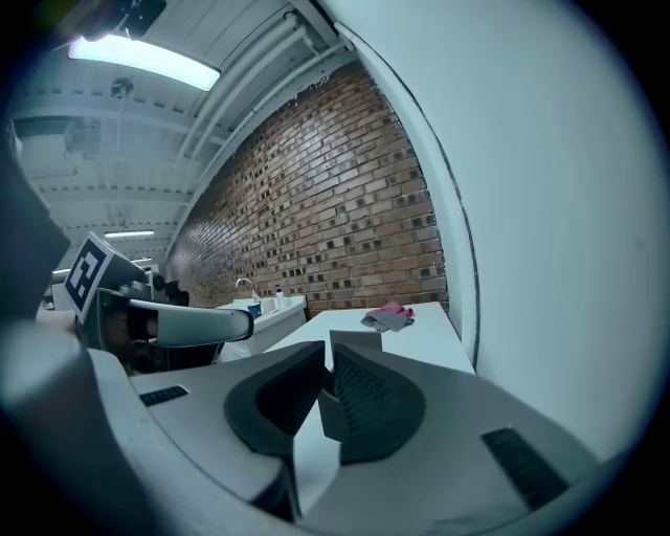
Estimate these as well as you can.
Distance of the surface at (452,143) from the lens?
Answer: ~23.6 cm.
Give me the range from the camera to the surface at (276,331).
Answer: ~82.7 cm.
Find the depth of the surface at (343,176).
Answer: ~85.1 cm.
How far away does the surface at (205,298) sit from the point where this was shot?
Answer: ~213.6 cm.
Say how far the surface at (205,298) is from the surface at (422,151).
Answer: ~307.0 cm.
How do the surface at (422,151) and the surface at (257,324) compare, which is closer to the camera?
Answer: The surface at (422,151).
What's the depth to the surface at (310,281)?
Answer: ~103.9 cm.
